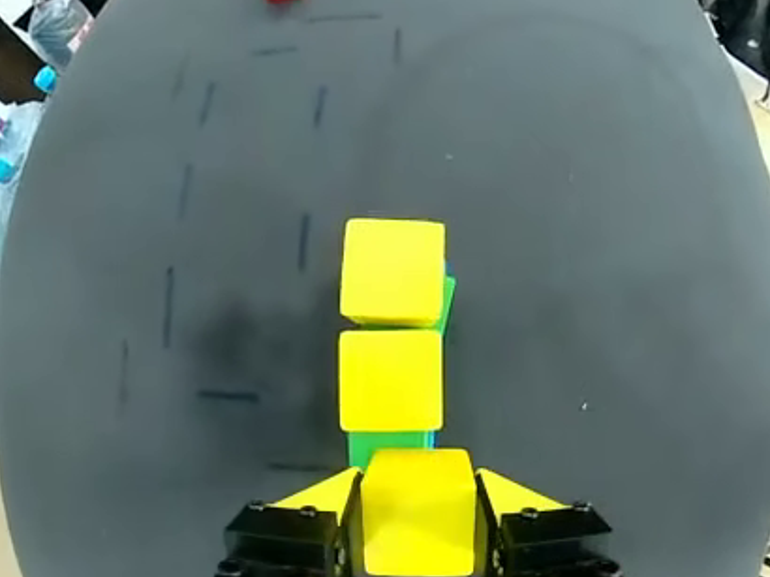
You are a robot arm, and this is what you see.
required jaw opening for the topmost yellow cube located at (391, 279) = 3.1cm
